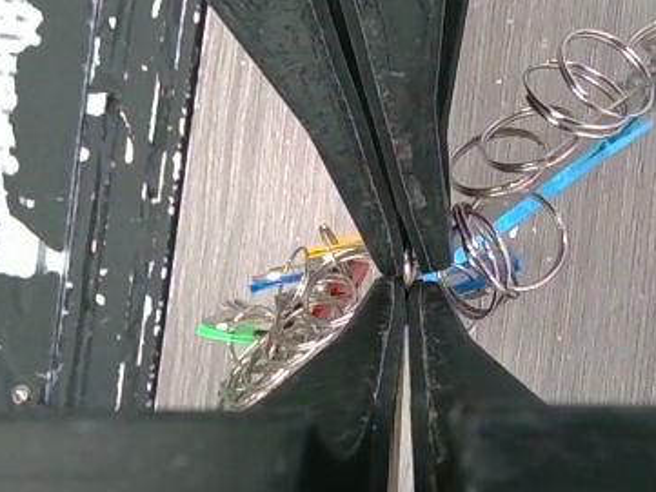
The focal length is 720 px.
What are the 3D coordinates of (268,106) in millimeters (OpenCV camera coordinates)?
(-34, -81, 416)

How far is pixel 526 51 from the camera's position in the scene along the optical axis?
38.8 cm

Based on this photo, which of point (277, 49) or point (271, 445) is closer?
point (271, 445)

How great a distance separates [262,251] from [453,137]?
0.128 m

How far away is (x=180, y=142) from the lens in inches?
16.78

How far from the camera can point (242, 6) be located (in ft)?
0.329

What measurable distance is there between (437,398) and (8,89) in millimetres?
422

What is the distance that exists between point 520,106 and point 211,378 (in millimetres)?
237

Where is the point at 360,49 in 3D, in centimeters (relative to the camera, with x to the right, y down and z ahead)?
(0.5, -2.9, 10.6)

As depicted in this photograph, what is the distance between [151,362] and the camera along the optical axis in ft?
1.433

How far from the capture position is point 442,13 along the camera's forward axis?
10.1 cm

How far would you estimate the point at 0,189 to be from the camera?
444 mm

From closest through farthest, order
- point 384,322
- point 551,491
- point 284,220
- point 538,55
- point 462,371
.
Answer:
point 551,491
point 462,371
point 384,322
point 538,55
point 284,220

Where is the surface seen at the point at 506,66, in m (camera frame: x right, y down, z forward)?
(0.101, -0.102, 0.391)

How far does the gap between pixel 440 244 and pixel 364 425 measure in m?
0.065

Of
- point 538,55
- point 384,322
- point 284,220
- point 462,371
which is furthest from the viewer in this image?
point 284,220

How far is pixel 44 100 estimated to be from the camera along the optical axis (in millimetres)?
436

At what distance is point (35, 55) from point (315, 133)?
1.223 feet

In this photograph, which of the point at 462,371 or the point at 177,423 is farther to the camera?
the point at 462,371

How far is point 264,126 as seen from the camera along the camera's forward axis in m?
0.417

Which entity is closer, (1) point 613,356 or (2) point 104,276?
(1) point 613,356

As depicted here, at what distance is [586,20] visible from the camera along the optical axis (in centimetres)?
38.1

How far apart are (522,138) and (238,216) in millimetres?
169
